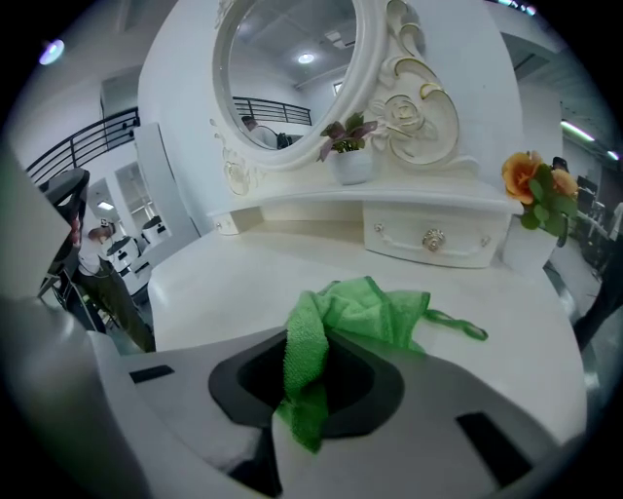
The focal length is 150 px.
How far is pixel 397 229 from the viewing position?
158mm

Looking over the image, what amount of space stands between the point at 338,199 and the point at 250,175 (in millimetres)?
383

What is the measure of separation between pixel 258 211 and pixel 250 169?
0.14 metres

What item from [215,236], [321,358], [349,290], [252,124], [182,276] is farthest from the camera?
[215,236]

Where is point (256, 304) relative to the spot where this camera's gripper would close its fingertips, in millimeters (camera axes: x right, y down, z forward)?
(-62, 11, 64)

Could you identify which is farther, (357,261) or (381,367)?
(357,261)

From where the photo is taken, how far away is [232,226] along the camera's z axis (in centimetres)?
42.3

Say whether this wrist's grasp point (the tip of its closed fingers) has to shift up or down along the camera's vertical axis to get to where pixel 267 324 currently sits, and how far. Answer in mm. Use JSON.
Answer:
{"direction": "down", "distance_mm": 22}

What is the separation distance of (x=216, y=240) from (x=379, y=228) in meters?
0.50

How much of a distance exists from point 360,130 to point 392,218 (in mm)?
121

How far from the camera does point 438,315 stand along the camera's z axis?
4.00 inches

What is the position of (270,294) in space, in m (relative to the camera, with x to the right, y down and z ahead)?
(-0.054, 0.053, 0.180)

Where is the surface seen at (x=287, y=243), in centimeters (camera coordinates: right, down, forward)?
(-5.0, -2.1, 29.8)

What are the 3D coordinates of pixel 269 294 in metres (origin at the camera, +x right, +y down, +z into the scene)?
(-0.055, 0.053, 0.181)

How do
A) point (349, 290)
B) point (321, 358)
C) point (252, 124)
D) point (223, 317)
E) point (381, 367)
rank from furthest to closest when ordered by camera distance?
1. point (252, 124)
2. point (223, 317)
3. point (349, 290)
4. point (321, 358)
5. point (381, 367)

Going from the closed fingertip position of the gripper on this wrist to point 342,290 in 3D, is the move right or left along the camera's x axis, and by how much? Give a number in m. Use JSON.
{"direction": "right", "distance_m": 0.031}

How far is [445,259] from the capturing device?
0.14 metres

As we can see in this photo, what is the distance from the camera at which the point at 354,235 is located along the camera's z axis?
26.1cm

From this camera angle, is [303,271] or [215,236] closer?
[303,271]

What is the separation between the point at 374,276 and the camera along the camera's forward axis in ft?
0.55

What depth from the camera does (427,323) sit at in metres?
0.10

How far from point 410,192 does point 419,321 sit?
120 mm

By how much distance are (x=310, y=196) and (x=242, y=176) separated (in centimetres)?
37.2

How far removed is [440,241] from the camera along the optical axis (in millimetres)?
121

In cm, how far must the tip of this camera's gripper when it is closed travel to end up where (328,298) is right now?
2.7

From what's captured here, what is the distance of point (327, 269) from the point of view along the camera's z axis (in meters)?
0.20

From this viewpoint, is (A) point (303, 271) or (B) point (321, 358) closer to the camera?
(B) point (321, 358)
